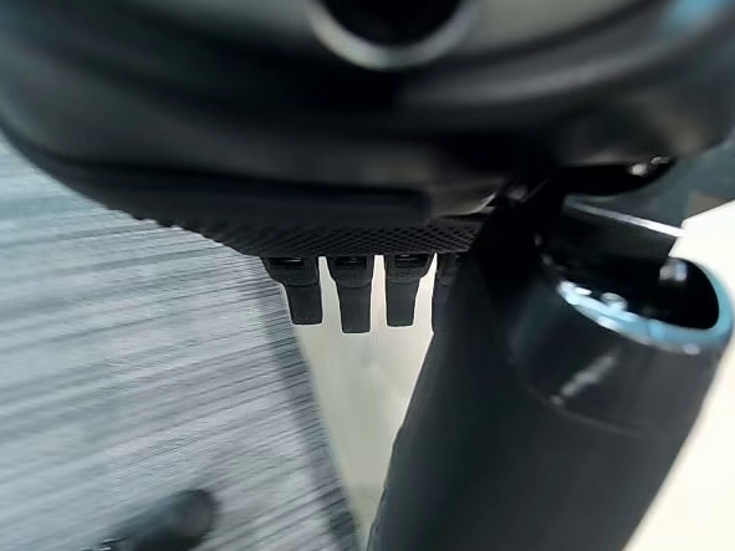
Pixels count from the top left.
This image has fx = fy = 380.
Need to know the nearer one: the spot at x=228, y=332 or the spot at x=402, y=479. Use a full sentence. When the spot at x=228, y=332 and the spot at x=402, y=479 are compared by distance to the camera, the closer is the spot at x=402, y=479.
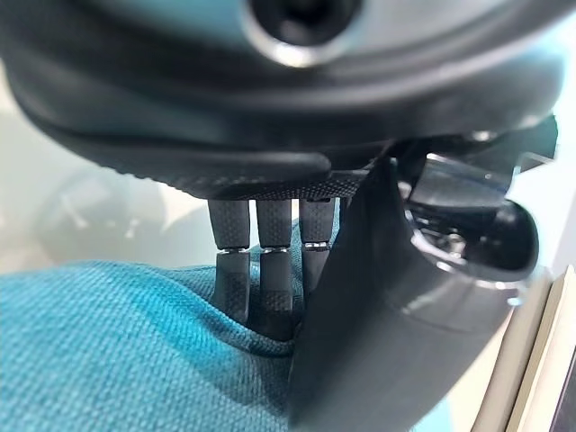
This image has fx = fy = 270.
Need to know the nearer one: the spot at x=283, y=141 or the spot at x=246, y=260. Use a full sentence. When the spot at x=283, y=141 and the spot at x=246, y=260 are compared by distance to the camera, the closer is the spot at x=283, y=141.
